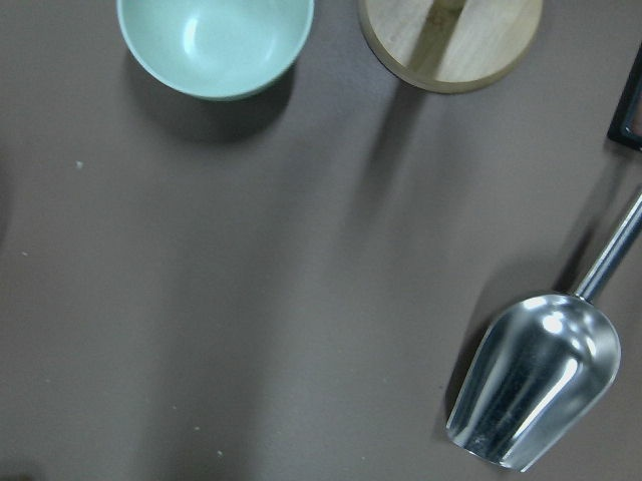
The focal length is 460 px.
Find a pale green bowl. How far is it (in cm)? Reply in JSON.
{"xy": [211, 49], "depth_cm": 36.4}
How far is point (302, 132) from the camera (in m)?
0.37
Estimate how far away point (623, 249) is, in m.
0.33
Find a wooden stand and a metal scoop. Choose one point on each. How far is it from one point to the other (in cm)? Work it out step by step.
Wooden stand: at (442, 45), depth ≈ 36.8 cm
Metal scoop: at (547, 358), depth ≈ 34.8 cm
Difference across the image ≈ 25.4 cm
Depth difference = 36.8 − 34.8 = 2.0 cm
Straight-line distance = √(difference across the image² + depth difference²) = √(25.4² + 2.0²) = 25.5 cm
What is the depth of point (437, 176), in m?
0.38
